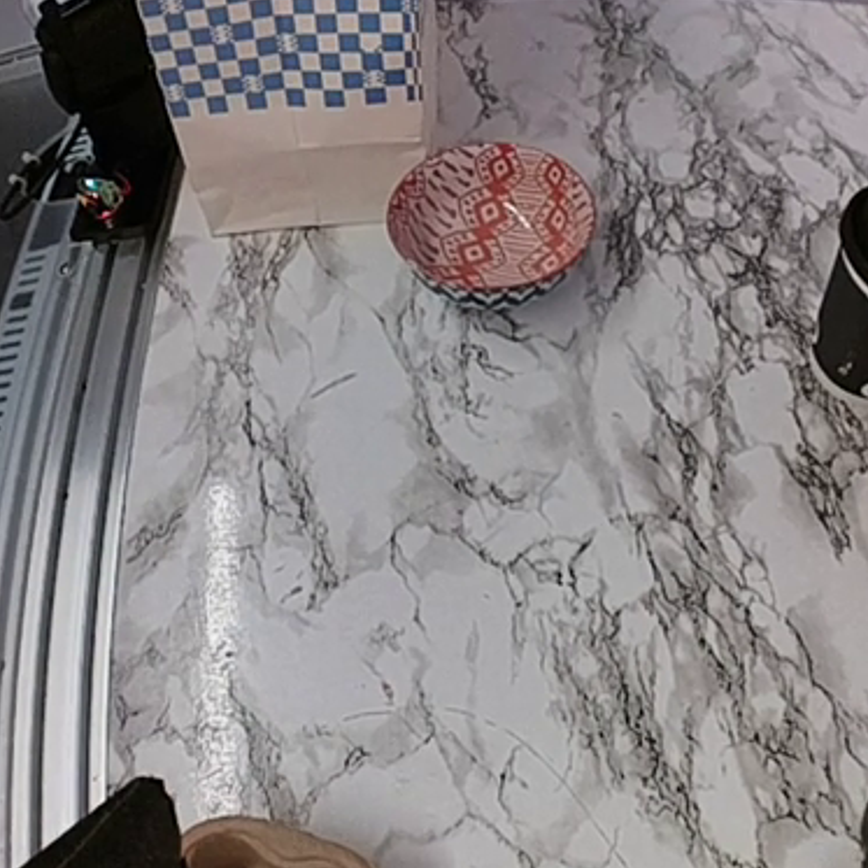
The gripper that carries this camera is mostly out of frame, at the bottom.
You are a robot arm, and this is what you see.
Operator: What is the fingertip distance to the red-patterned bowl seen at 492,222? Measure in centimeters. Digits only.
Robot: 43.8
